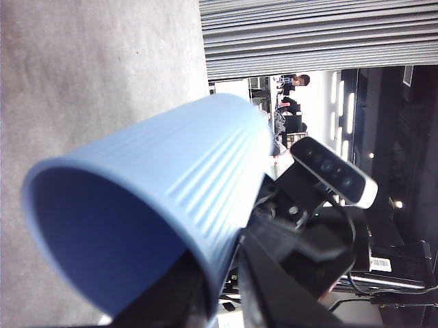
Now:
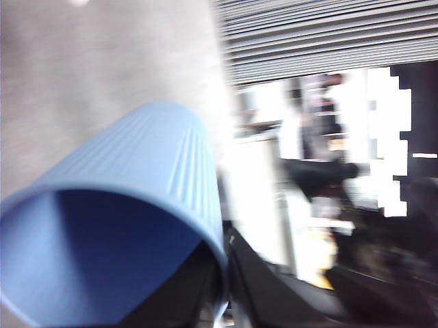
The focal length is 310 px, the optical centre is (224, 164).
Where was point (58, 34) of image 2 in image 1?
[65, 8]
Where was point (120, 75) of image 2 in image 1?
[118, 56]
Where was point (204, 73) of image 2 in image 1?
[188, 63]
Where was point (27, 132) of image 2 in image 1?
[38, 104]
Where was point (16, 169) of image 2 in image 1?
[28, 140]
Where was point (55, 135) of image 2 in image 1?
[62, 110]
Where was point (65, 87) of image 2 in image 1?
[71, 62]
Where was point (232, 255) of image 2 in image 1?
on the gripper
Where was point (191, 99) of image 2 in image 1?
[177, 87]
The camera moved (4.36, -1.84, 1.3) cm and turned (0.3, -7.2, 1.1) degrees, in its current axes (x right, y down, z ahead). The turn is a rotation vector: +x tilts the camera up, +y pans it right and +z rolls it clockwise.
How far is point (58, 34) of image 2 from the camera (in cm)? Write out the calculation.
Same point in image 1: (65, 8)
Lens distortion: small
Without the rotation = (65, 8) rotated by (-0.3, 7.2, -1.1) degrees = (109, 21)
Parallax in x = 109 - 58 = 51 px
Pixels from centre = 109 - 224 = -115 px
Depth = (focal length · move right - pixels from centre · move ahead) / parallax = (310 · 4.36 - (-115) · 1.3) / 51 = (1351.6 - (-149.5)) / 51 = 1501.1 / 51 = 29.4 cm
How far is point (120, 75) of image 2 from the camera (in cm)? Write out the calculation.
Same point in image 1: (118, 56)
Lens distortion: small
Without the rotation = (118, 56) rotated by (-0.3, 7.2, -1.1) degrees = (158, 63)
Parallax in x = 158 - 120 = 38 px
Pixels from centre = 158 - 224 = -66 px
Depth = (focal length · move right - pixels from centre · move ahead) / parallax = (310 · 4.36 - (-66) · 1.3) / 38 = (1351.6 - (-85.8)) / 38 = 1437.4 / 38 = 37.8 cm
